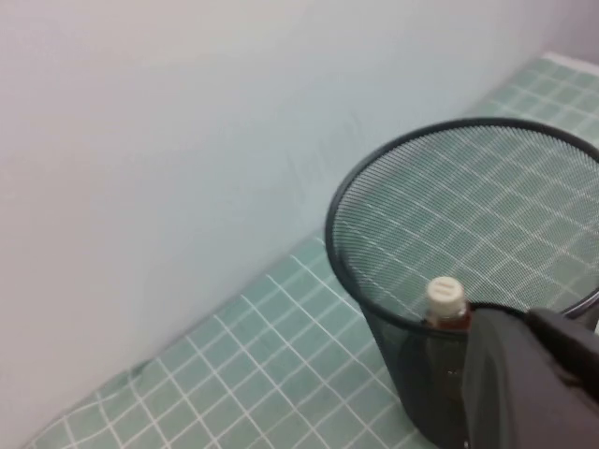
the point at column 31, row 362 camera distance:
26 inches
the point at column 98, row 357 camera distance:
29 inches
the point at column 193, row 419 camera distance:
28 inches
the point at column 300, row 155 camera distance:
30 inches
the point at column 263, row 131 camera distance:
27 inches
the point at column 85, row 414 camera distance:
29 inches
